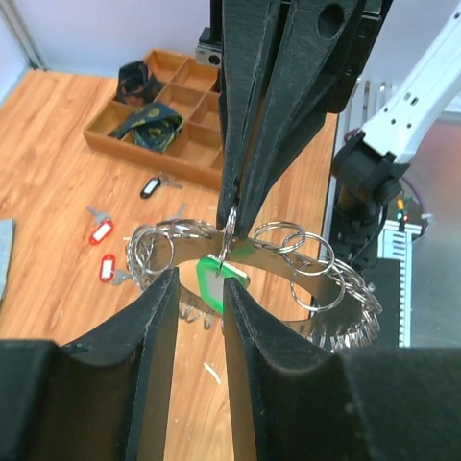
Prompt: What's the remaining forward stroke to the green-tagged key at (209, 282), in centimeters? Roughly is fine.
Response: 1 cm

